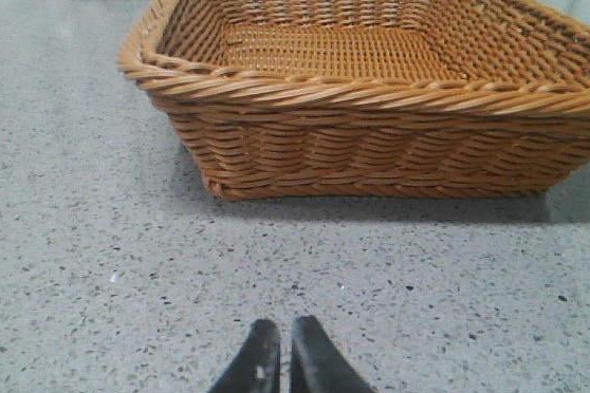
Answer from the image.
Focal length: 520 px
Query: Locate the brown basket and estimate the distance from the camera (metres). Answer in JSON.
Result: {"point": [389, 117], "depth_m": 0.202}
